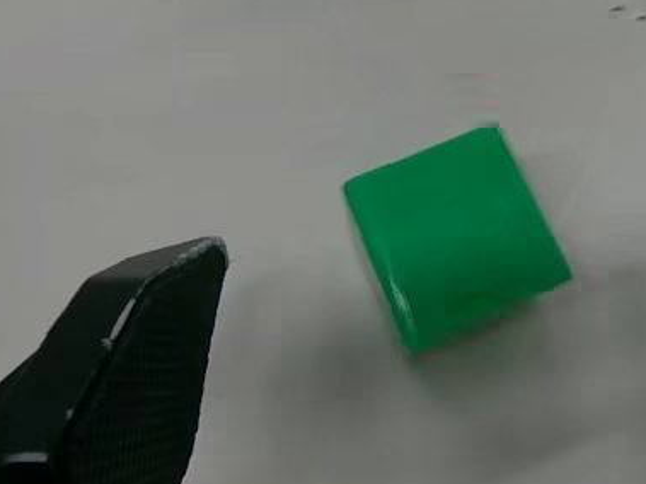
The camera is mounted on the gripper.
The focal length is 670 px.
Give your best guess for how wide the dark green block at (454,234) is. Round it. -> around 3 cm
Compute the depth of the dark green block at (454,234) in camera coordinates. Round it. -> around 11 cm
